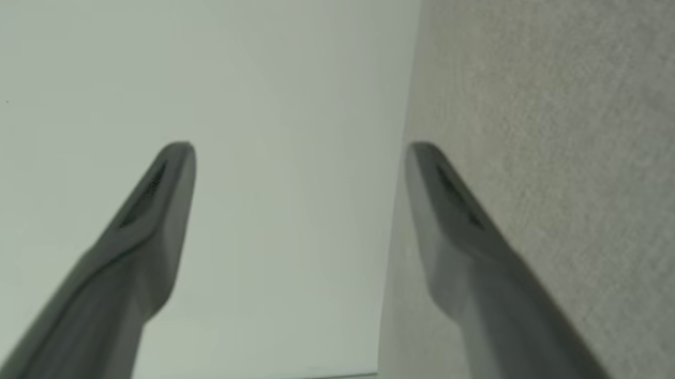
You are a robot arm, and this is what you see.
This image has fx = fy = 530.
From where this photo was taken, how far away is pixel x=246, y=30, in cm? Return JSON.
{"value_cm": 60.8}
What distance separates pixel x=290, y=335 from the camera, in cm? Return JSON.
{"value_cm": 104.4}
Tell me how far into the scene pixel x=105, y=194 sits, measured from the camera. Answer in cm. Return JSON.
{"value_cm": 75.4}
